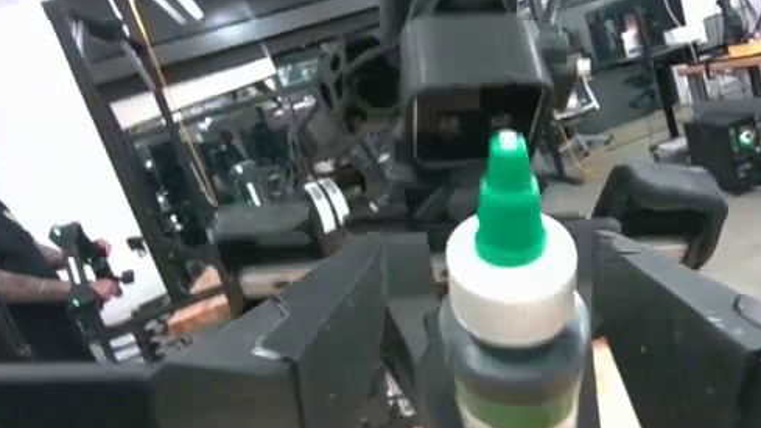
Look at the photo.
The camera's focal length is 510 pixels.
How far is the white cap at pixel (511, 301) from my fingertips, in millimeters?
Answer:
17 millimeters
